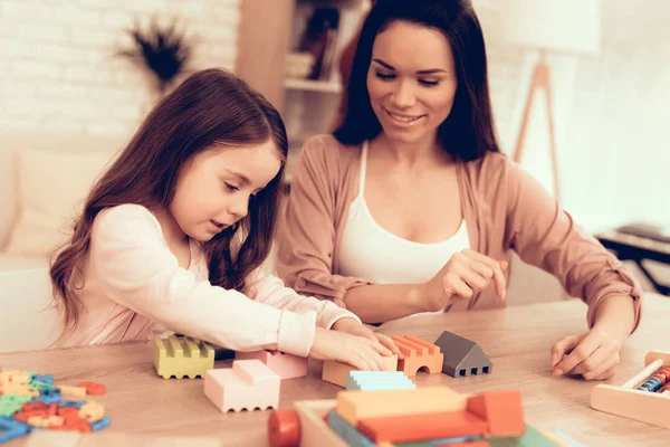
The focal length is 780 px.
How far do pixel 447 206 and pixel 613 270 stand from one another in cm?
38

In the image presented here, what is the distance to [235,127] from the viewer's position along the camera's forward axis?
1.27 metres

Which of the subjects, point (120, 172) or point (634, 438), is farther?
point (120, 172)

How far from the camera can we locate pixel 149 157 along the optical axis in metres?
1.29

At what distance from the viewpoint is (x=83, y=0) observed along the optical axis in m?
3.38

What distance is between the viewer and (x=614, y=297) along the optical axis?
1.53 meters

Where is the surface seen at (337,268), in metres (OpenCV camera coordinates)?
(0.01, 0.10, 1.75)

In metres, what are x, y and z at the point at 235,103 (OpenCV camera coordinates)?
(-0.17, -0.20, 1.30)

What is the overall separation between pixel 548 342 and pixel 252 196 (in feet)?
2.02

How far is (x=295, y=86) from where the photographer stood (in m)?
3.64

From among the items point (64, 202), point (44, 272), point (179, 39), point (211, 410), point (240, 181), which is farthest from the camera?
point (179, 39)

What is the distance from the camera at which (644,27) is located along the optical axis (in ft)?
11.7

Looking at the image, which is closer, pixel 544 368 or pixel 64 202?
pixel 544 368

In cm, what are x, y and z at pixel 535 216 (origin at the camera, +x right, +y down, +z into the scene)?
(45, -2, 176)

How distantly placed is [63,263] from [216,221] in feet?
0.86

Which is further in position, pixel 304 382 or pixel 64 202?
pixel 64 202

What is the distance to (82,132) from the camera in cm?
353

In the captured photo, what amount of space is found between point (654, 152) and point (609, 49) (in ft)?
1.89

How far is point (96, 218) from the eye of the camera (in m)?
1.23

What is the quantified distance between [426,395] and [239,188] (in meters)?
0.57

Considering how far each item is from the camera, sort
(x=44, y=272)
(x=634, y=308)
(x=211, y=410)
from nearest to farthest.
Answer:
(x=211, y=410)
(x=634, y=308)
(x=44, y=272)

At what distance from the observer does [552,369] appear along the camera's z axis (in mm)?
1299

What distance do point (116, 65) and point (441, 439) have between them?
122 inches
